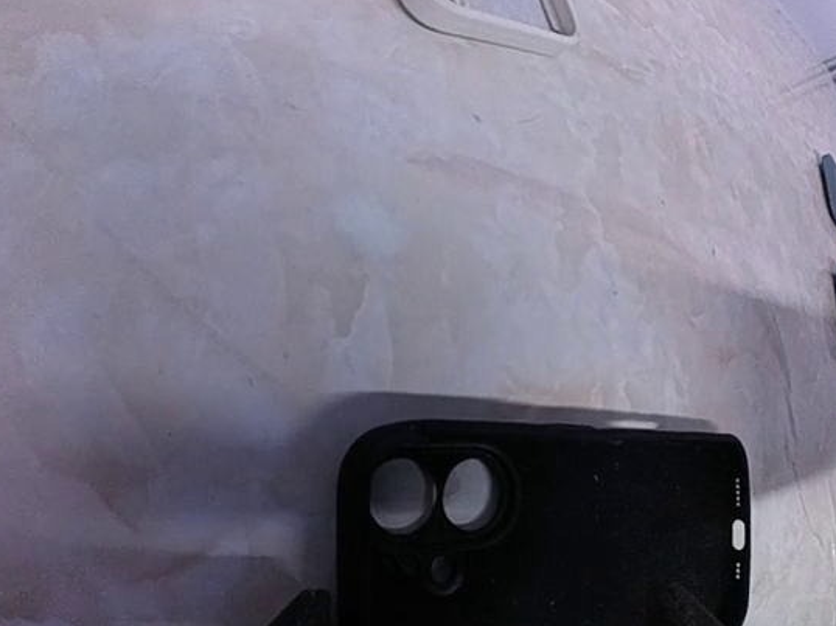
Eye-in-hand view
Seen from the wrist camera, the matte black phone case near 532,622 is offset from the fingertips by 11mm right.
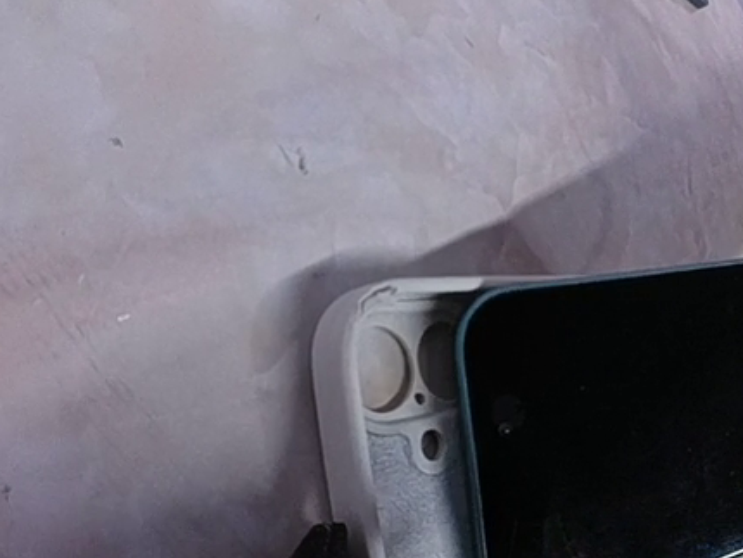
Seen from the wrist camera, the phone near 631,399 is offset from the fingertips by 38mm right.
